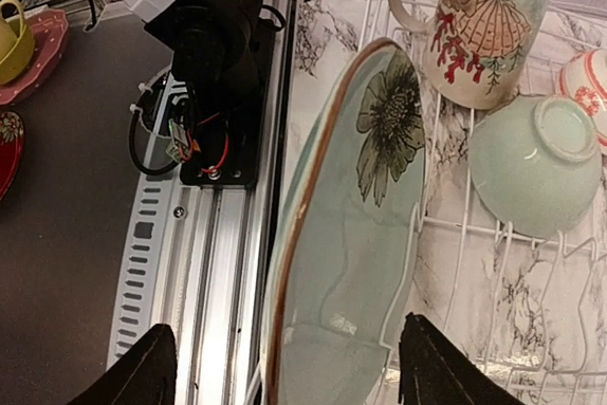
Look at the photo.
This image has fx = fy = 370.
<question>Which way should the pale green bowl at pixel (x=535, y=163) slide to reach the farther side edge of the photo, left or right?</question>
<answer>Left.</answer>
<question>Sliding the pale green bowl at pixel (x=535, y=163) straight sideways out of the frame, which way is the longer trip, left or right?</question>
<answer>Left.</answer>
